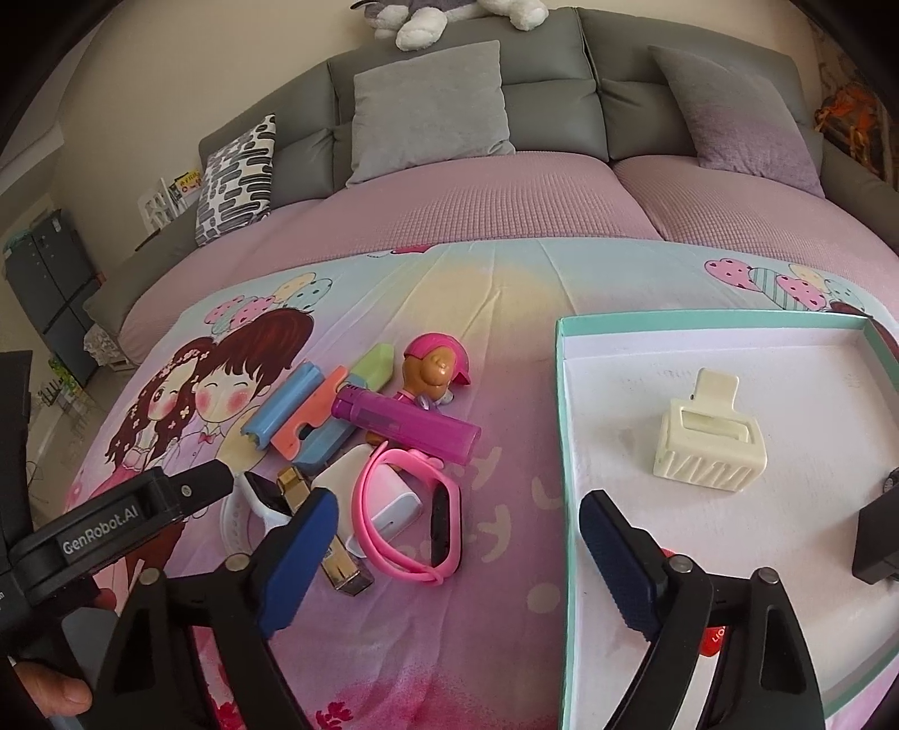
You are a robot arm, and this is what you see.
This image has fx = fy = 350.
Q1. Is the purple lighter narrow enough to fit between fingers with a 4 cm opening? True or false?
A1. True

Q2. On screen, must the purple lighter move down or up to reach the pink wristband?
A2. Down

